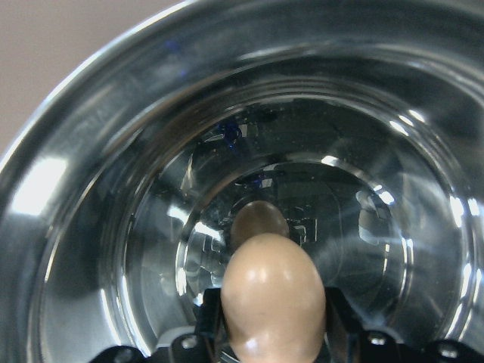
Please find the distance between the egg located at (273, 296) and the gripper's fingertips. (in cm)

3.0 centimetres

